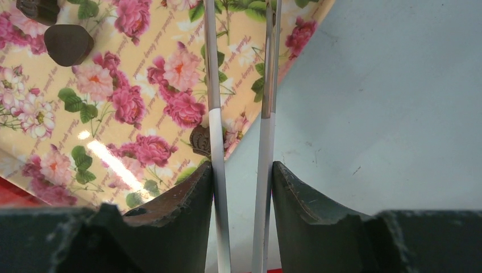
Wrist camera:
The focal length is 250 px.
Operator: What is the Euclidean distance from the gripper fingertips to the dark chocolate @ (41, 11) (metres)? Format: JSON
Robot: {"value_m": 0.196}
Operator: Does the floral tray @ (101, 116) lie closer than 0.26 meters to the tips of the claw? Format: JSON
Robot: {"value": true}
